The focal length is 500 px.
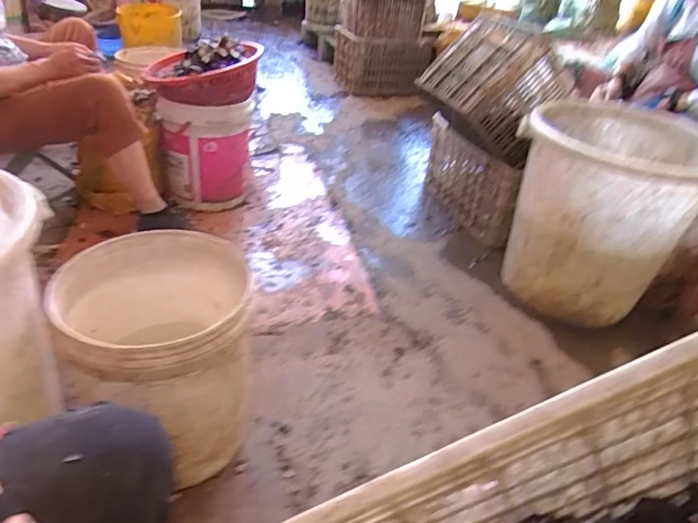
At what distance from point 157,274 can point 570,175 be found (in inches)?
37.05

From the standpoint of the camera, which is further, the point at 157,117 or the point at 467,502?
the point at 157,117

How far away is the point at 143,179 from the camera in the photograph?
1394 mm

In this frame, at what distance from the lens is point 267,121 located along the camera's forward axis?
267.5 cm

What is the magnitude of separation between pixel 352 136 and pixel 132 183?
4.303 ft

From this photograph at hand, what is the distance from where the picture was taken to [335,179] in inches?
80.30

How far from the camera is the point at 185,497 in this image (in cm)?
88.8

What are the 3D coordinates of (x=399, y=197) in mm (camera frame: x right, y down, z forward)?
(194, -247, 1935)

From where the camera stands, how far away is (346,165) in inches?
83.91

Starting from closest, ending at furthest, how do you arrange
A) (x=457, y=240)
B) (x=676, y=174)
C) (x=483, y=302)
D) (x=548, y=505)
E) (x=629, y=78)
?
1. (x=548, y=505)
2. (x=676, y=174)
3. (x=483, y=302)
4. (x=457, y=240)
5. (x=629, y=78)

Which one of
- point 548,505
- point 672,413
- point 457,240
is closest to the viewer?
point 672,413

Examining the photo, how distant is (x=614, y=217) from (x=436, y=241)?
63.6 centimetres

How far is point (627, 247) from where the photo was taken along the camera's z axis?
1181mm

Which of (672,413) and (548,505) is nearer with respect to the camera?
(672,413)

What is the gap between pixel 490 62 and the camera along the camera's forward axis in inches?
57.43

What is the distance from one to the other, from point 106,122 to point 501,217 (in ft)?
3.913

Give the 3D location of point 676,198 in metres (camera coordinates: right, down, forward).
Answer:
(0.709, -0.137, 1.109)

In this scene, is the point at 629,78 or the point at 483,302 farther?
the point at 629,78

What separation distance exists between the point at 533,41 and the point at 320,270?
863mm

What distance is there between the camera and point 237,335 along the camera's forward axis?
29.61 inches

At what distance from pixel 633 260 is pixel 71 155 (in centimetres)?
204.9

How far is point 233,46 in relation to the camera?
152.8 cm

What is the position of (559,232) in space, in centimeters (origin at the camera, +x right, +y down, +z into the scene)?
(51.5, -7.2, 124.6)
